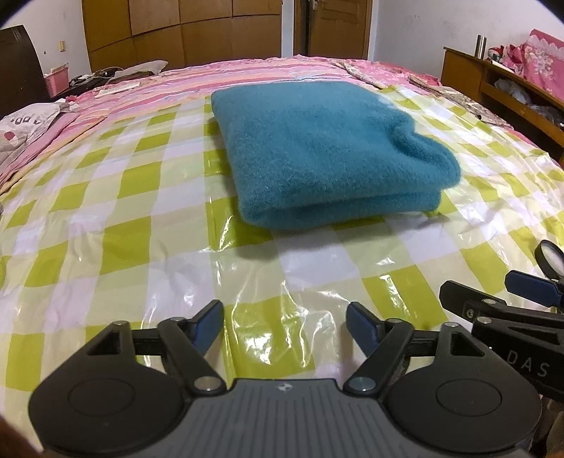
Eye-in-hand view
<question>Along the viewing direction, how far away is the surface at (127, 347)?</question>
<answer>About 2.7 inches</answer>
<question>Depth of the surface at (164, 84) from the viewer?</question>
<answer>About 28.0 inches</answer>
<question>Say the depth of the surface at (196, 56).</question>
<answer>About 65.6 inches</answer>
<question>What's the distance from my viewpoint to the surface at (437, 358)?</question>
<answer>About 2.6 inches</answer>
